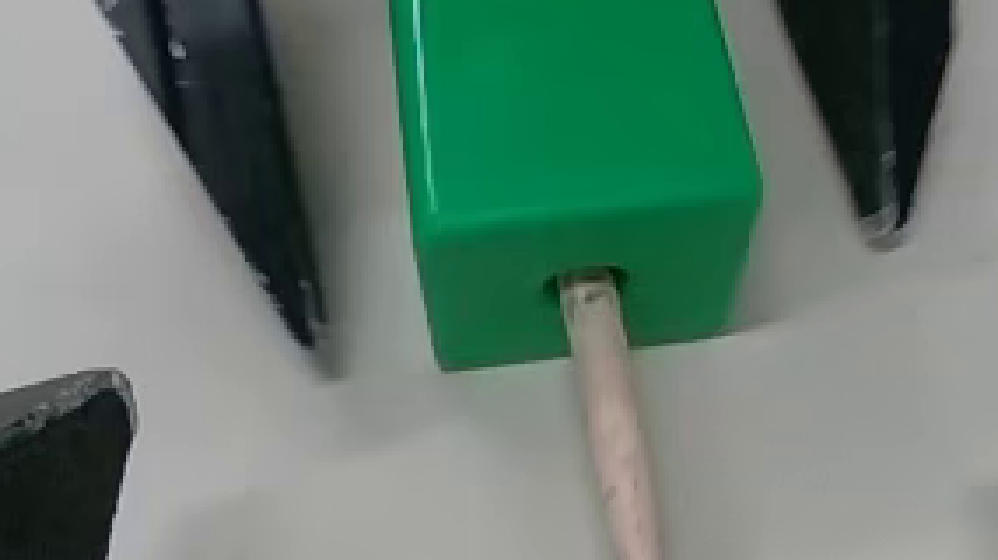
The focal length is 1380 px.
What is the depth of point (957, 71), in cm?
14.4
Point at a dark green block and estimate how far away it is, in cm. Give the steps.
Position in the image: (576, 141)
Opposite edges: (406, 166), (747, 122)
Apparent size = √((747 − 406)² + (166 − 122)²) = 344 px
Actual size ≈ 2.8 cm
Depth = focal length × actual size / apparent size = 1380 × 2.8 / 344 = 11.2 cm
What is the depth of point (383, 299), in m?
0.136
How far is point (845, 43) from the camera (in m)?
0.133
